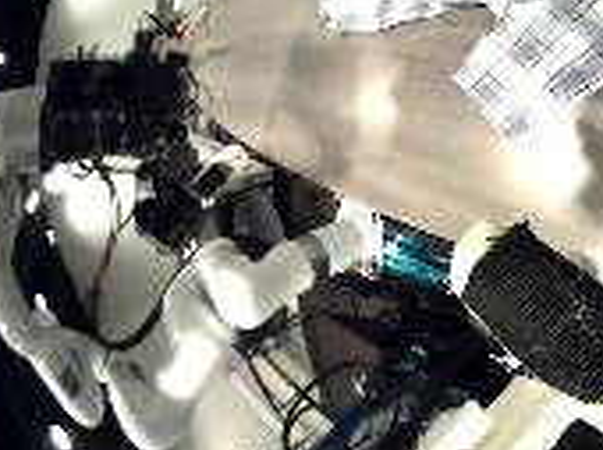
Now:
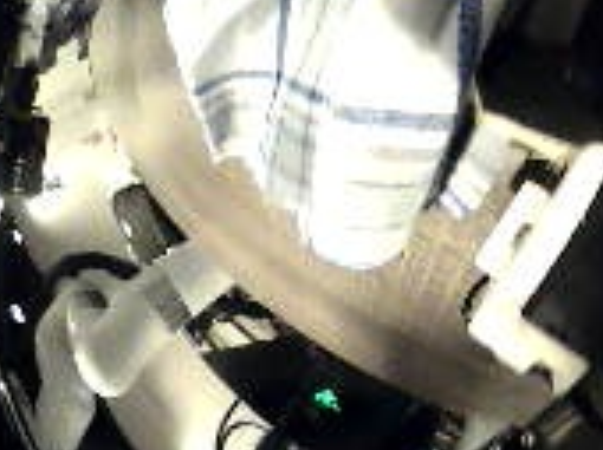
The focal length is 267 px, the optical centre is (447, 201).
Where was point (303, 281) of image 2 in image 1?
[479, 198]
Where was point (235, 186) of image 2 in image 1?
[454, 157]
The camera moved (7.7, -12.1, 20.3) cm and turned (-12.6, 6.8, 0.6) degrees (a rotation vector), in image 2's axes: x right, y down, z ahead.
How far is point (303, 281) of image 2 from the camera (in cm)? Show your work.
Same point in image 1: (479, 198)
Lens distortion: too large to triangulate
Estimated depth ≈ 12.9 cm
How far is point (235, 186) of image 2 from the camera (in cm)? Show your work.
Same point in image 1: (454, 157)
Lens distortion: too large to triangulate
Estimated depth ≈ 11.5 cm
